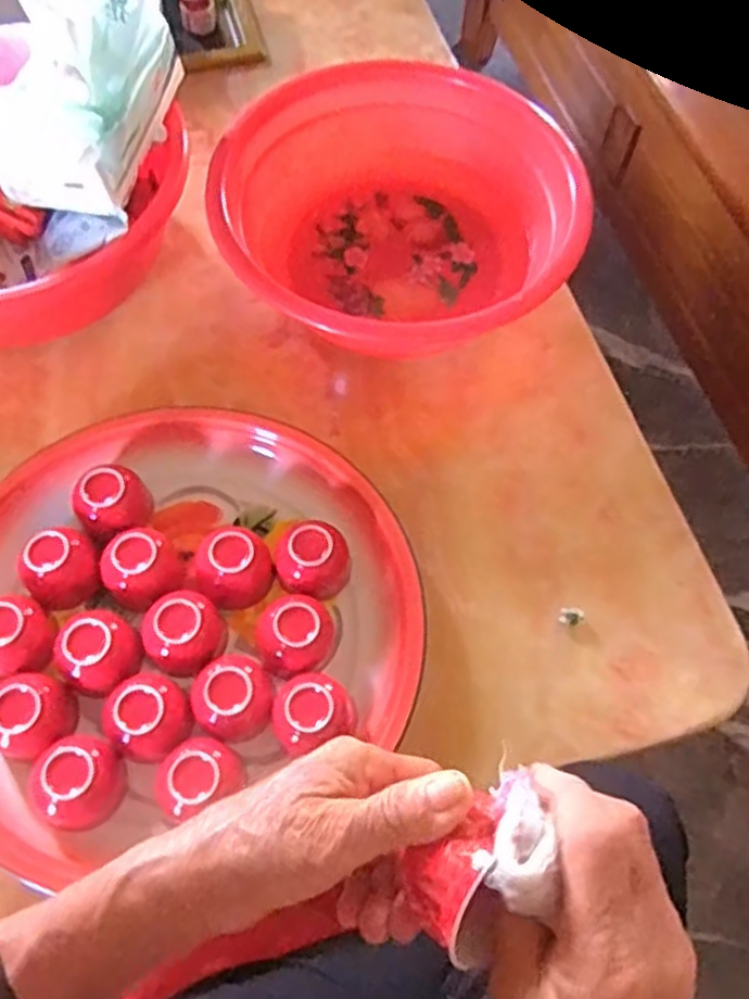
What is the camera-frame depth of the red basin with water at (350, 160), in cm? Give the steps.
Edges: (204, 209), (593, 209)
True span across the view ≈ 32.9 cm
Apparent span = 593 − 204 = 389 px
Focal length ≈ 800 px
Depth = focal length × true span ÷ apparent span = 800 × 32.9 ÷ 389 = 67.7 cm
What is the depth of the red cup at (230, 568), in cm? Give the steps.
Edges: (188, 568), (273, 568)
True span across the view ≈ 6.0 cm
Apparent span = 273 − 188 = 85 px
Depth = focal length × true span ÷ apparent span = 800 × 6.0 ÷ 85 = 56.5 cm
